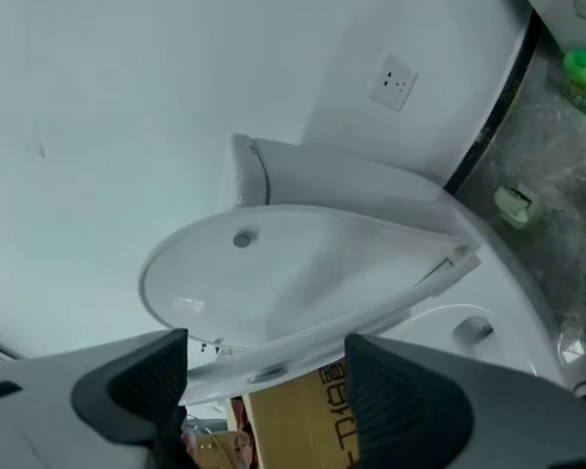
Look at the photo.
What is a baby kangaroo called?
A joey
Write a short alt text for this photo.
Gripper near a white toilet with its lid raised
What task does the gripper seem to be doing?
It seems to be raising or lowering the toilet's lid or seat.
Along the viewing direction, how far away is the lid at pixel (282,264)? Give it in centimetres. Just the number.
20.0
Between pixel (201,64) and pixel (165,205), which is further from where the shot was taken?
pixel (165,205)
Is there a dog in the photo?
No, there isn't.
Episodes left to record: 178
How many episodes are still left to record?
178 episodes
